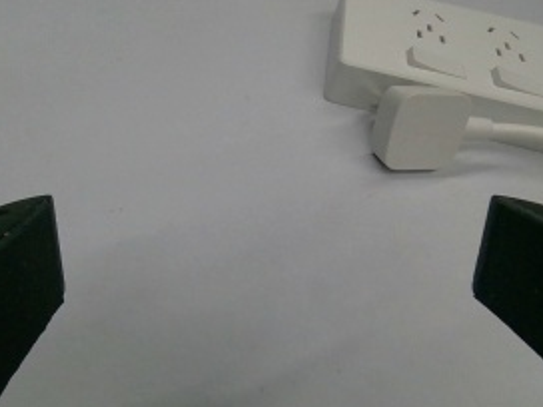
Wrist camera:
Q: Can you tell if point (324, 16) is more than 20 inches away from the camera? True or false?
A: false
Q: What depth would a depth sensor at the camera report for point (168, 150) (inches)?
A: 7.5 inches
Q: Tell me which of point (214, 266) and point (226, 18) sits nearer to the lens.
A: point (214, 266)
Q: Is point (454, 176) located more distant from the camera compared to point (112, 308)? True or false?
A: true
